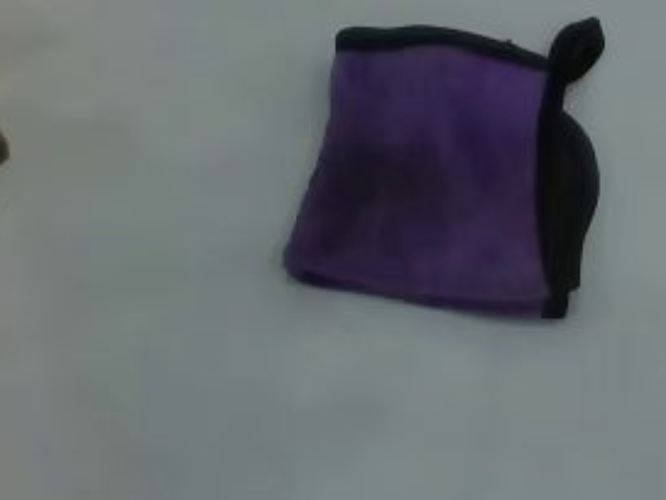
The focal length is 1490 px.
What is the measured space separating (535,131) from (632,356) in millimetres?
104

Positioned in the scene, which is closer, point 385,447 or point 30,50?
point 385,447

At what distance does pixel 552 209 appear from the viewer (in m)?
0.57

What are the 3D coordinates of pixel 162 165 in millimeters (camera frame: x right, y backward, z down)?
(-67, -595, -33)

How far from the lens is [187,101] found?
2.007 feet

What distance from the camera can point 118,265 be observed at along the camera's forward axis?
1.866 feet

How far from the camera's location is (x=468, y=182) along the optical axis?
57.7cm

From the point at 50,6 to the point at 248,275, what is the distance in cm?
16.3

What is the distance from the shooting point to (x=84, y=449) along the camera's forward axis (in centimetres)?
52.6

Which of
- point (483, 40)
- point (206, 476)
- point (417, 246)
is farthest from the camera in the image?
point (483, 40)

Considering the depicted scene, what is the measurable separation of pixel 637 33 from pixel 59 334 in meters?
0.27

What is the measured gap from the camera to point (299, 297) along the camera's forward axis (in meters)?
0.56

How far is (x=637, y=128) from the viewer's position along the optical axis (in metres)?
0.60

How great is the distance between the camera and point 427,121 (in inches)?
23.35

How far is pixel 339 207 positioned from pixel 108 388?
11.2 centimetres

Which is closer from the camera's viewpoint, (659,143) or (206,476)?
(206,476)

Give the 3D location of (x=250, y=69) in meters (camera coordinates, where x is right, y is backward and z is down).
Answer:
(-0.034, -0.620, -0.074)

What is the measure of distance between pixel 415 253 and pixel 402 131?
0.06 meters

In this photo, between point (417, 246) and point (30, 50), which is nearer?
point (417, 246)

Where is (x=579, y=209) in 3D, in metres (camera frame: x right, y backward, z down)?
(0.094, -0.568, -0.016)

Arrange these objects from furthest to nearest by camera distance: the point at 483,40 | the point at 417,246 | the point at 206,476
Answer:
the point at 483,40 → the point at 417,246 → the point at 206,476

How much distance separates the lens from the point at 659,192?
0.58 m

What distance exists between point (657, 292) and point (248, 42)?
0.20 metres
